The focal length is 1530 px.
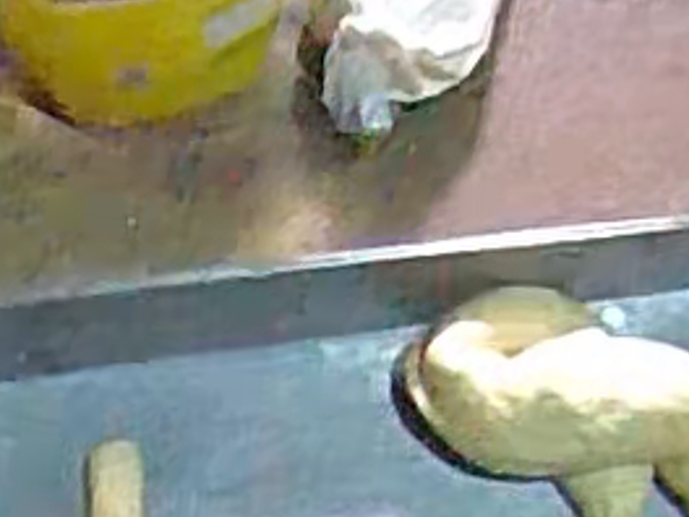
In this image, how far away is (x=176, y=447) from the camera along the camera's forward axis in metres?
0.55

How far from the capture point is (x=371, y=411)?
1.834 ft

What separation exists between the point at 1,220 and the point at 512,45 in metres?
0.23

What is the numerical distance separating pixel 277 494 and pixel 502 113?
195mm

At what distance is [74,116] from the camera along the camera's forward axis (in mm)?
613

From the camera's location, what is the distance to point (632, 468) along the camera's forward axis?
0.54 metres

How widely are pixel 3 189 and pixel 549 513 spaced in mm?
255

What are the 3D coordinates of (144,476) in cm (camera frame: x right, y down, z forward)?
(-7.0, 7.7, 53.8)

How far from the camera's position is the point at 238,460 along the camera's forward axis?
548mm

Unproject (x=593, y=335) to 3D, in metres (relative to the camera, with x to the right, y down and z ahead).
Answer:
(0.088, 0.027, 0.536)

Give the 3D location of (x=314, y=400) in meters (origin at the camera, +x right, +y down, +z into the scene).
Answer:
(-0.011, 0.052, 0.560)

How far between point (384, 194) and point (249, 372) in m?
0.11

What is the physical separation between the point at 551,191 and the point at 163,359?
0.581 ft

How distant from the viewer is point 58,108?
0.61 m

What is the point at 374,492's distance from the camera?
54.9cm

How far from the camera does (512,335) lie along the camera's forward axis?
1.773ft

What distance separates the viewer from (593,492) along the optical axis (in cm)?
54.2
